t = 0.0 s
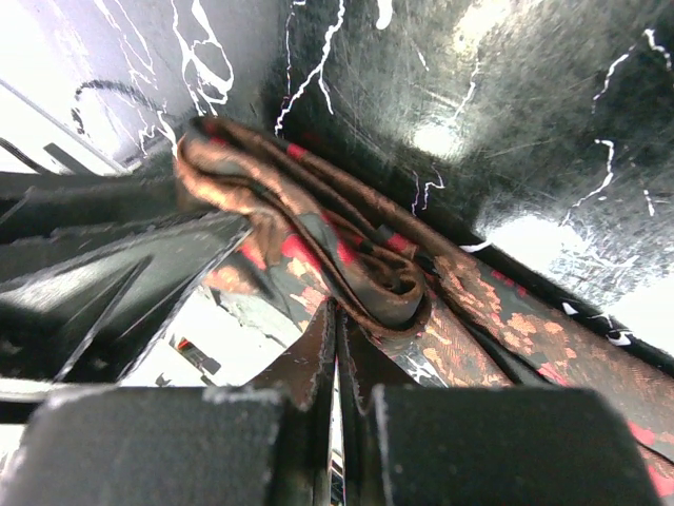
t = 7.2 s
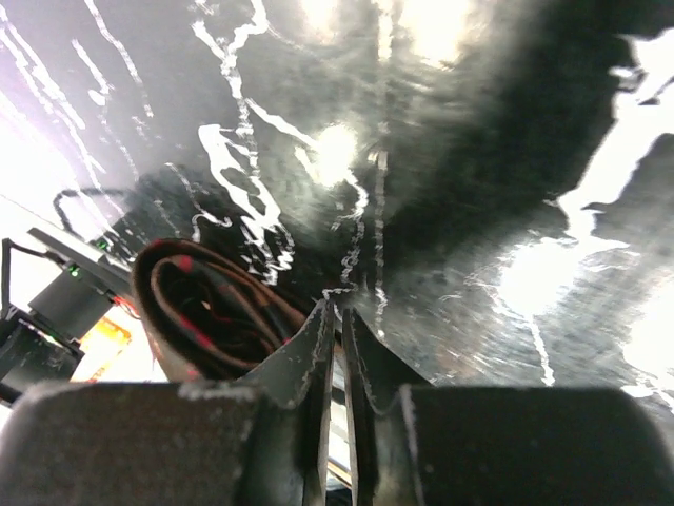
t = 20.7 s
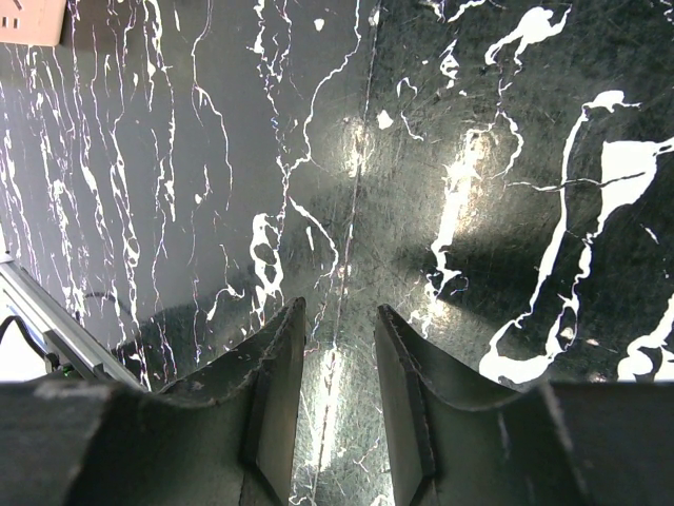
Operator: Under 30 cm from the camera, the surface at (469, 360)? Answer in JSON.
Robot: {"estimate": true}
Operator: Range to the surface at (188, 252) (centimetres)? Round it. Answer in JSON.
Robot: {"estimate_cm": 27}
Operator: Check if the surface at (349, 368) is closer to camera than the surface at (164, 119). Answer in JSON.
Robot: {"estimate": true}
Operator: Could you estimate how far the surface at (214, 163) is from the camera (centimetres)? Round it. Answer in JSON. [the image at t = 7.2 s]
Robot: {"estimate_cm": 14}
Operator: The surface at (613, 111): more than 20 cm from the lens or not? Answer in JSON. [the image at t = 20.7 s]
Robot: {"estimate": false}
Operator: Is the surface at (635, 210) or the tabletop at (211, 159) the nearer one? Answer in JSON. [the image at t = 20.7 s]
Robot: {"estimate": "surface at (635, 210)"}
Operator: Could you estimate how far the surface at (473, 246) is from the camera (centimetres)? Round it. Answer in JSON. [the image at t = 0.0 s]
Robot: {"estimate_cm": 12}
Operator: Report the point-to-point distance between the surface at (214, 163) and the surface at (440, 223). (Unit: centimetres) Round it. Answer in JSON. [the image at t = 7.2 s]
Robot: {"estimate_cm": 8}
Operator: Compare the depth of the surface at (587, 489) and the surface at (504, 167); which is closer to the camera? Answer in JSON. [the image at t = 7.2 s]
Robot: {"estimate": "surface at (587, 489)"}
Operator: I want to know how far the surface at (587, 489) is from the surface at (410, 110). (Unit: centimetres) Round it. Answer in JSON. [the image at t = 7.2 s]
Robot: {"estimate_cm": 7}
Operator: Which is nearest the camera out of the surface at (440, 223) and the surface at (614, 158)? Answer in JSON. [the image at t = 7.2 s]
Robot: {"estimate": "surface at (614, 158)"}
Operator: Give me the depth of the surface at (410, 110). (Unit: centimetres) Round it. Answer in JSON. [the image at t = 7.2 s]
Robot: {"estimate_cm": 8}
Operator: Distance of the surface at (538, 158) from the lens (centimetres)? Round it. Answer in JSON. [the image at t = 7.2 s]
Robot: {"estimate_cm": 7}
